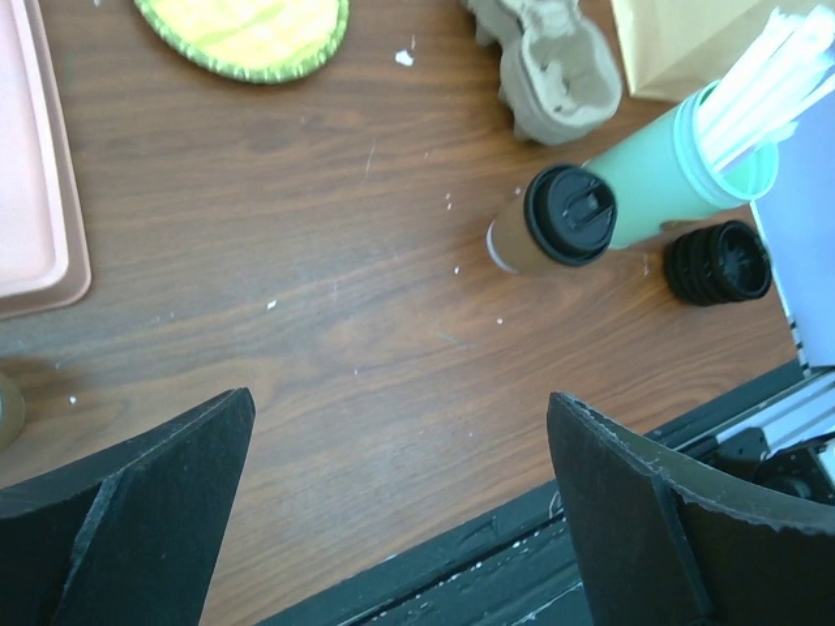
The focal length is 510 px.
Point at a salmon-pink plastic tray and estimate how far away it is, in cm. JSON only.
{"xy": [45, 261], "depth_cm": 33.5}
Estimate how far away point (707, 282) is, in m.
0.54
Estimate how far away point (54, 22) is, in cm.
38.0
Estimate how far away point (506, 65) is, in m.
0.48
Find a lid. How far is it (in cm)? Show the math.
Location: (569, 202)
Endpoints: (570, 166), (570, 264)
Size in the image = 264 − 166 = 98 px
Actual size ≈ 8.1 cm
Depth = focal length × actual size ÷ size in the image = 510 × 8.1 ÷ 98 = 42.2 cm
